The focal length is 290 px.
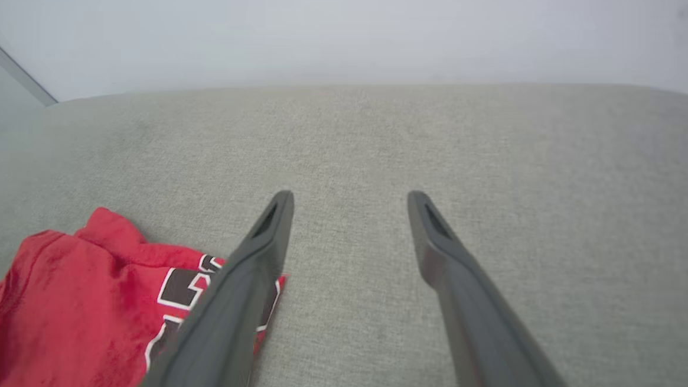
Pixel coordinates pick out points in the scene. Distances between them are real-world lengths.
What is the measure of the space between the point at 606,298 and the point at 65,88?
3.832 feet

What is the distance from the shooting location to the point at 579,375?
16.2 cm

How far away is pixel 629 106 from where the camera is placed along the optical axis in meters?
0.290

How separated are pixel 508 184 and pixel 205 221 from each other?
270mm

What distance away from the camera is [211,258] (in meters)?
0.228

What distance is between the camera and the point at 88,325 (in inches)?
7.30

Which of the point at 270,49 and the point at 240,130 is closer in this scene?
the point at 240,130

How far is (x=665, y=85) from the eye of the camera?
1.422ft

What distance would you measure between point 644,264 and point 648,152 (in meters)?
0.123

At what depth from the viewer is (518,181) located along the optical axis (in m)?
0.243

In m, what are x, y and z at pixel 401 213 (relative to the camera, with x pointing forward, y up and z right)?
(0.238, -0.016, 0.047)

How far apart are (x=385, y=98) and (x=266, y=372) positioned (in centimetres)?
30.2

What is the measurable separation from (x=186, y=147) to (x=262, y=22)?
29.4 cm

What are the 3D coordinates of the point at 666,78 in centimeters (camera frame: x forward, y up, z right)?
(42.6, 18.6, 52.2)

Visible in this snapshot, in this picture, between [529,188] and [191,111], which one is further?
[191,111]

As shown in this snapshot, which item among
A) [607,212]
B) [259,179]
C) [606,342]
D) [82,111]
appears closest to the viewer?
[606,342]

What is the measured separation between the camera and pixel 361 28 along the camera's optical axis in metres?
0.470

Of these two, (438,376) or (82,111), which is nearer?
(438,376)

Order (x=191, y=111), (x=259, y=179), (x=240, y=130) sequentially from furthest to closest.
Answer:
(x=191, y=111), (x=240, y=130), (x=259, y=179)

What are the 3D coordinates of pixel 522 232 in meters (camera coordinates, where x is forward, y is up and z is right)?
(0.215, -0.029, 0.134)

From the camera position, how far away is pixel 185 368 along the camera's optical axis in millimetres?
54

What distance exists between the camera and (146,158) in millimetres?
342

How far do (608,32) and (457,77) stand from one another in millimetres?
221
